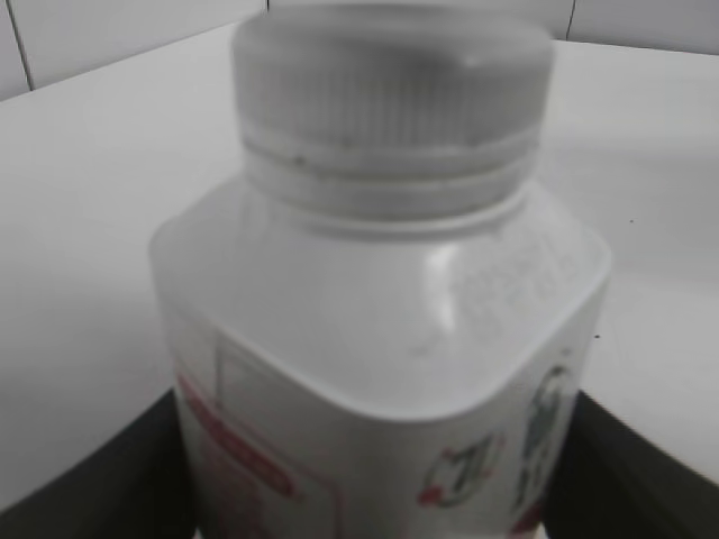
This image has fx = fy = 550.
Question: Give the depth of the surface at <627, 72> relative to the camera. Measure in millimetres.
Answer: About 599mm.

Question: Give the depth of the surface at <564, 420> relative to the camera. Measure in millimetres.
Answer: About 99mm.

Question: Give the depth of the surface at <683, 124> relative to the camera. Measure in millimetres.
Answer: About 485mm.

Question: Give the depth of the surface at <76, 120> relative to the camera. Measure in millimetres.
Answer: About 448mm.

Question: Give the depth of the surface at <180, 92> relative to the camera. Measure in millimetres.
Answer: About 510mm.

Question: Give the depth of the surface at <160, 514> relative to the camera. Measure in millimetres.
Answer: About 89mm.

